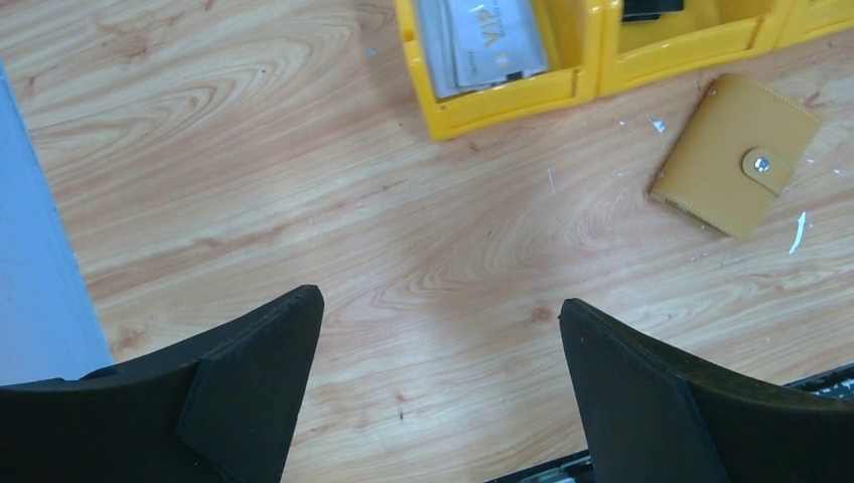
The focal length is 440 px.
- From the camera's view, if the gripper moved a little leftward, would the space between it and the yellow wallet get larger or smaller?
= larger
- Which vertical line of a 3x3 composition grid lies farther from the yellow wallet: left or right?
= left
